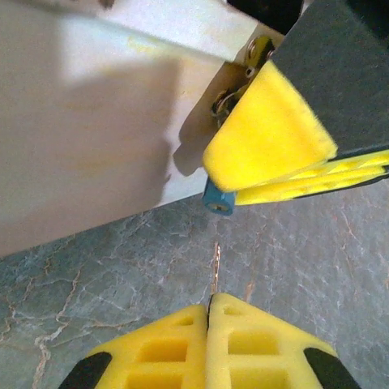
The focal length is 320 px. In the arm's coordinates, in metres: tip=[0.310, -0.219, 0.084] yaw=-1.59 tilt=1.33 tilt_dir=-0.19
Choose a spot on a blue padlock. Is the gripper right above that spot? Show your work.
Blue padlock: pixel (218, 200)
Spot straight below the gripper: (111, 379)
Gap right in the image ≈ -0.005 m, after correcting for the viewing angle (in raw pixels, the point is right of the landing spot)
Gap up in the image ≈ 0.033 m
Image right, in the arm's axes = (cos(yaw), sin(yaw)) = (cos(-1.59), sin(-1.59)) = (-0.019, -1.000)
Image up, in the arm's axes = (-sin(yaw), cos(yaw)) = (1.000, -0.019)
Move = gap right × image right + gap up × image up = -0.005 × (-0.019, -1.000) + 0.033 × (1.000, -0.019) = (0.033, 0.004) m
Target = tip + move = (0.310, -0.219) + (0.033, 0.004) = (0.343, -0.215) m
Length of the move = √(0.033² + 0.004²) = 0.033 m
Lined up (within 0.02 m)? 0.033 ≥ 0.02, so no
